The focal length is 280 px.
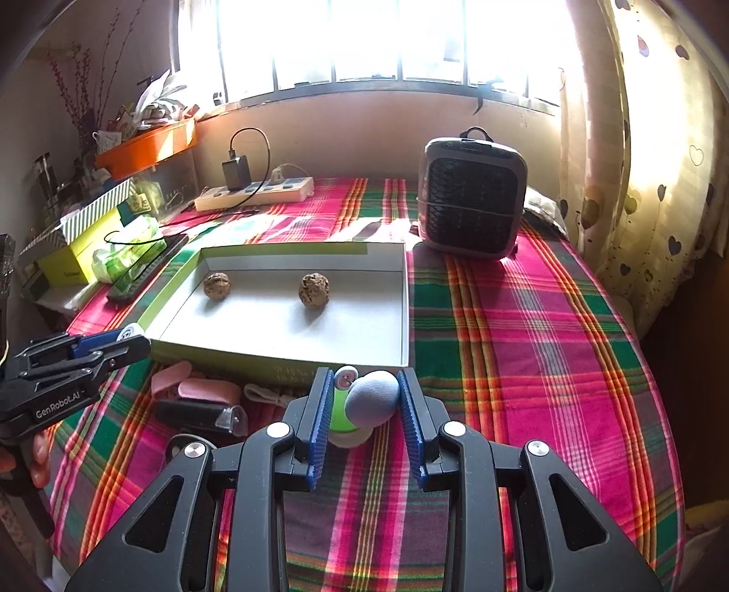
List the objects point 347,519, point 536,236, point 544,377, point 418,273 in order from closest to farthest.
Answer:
point 347,519
point 544,377
point 418,273
point 536,236

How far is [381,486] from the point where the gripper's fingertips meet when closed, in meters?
0.072

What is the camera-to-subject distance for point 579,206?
0.354 metres

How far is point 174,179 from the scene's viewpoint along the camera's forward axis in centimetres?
51.9

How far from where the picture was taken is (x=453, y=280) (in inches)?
10.97

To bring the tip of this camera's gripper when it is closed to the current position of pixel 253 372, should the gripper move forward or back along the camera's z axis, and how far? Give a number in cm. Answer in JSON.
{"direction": "forward", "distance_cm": 5.8}

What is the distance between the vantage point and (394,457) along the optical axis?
0.155 metres

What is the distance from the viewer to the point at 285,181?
49.1cm

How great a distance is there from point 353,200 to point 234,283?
0.261 meters

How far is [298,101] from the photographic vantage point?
1.586 ft

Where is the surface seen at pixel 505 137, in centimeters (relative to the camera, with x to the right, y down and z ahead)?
(30.5, -35.7, 46.1)

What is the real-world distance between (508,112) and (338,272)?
514mm

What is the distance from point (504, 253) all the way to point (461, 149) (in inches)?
4.84

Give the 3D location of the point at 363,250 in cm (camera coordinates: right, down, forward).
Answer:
(0.1, -5.5, 27.6)

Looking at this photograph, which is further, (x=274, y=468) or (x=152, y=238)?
(x=152, y=238)

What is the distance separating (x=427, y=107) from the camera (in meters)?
0.459

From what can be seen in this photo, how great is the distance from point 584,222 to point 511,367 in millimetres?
321

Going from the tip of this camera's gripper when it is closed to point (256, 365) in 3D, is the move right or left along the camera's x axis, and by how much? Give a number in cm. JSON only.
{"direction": "left", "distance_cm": 7.3}

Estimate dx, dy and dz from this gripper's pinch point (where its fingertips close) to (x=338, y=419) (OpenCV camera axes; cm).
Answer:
(-1.4, 2.7, 1.7)

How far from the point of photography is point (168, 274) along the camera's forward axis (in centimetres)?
32.1

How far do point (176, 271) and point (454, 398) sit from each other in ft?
1.210

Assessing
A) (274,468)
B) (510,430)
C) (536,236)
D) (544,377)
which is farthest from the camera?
(536,236)

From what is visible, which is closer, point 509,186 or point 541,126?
point 509,186

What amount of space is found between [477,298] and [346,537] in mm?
229

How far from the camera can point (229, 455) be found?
0.217 ft

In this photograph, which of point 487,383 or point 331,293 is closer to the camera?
point 487,383

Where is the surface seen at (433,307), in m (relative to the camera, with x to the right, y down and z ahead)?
(0.065, 0.001, 0.252)
